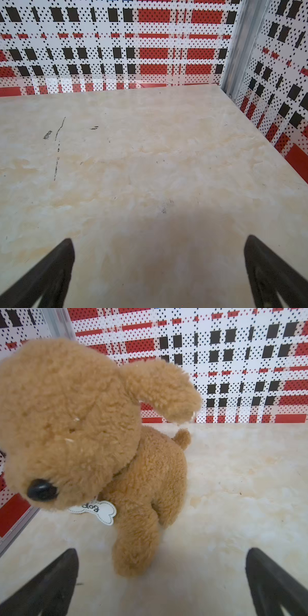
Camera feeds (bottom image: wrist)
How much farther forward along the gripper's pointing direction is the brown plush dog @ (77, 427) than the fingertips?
About 4.8 centimetres.
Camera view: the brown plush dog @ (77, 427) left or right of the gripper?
left
